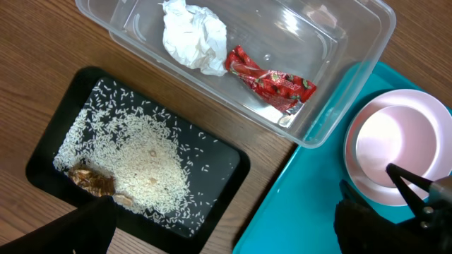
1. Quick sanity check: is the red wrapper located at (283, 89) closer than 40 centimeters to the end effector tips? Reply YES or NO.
YES
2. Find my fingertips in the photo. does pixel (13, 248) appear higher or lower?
lower
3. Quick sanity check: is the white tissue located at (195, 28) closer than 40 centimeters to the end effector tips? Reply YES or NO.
YES
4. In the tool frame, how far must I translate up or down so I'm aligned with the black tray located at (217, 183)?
down 16.9 centimeters
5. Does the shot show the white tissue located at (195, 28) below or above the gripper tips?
above
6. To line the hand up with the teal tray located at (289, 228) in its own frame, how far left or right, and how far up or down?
right 10.4 centimeters / down 24.6 centimeters
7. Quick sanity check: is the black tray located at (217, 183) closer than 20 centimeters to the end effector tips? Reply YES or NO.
NO
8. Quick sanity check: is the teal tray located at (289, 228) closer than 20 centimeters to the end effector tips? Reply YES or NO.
NO
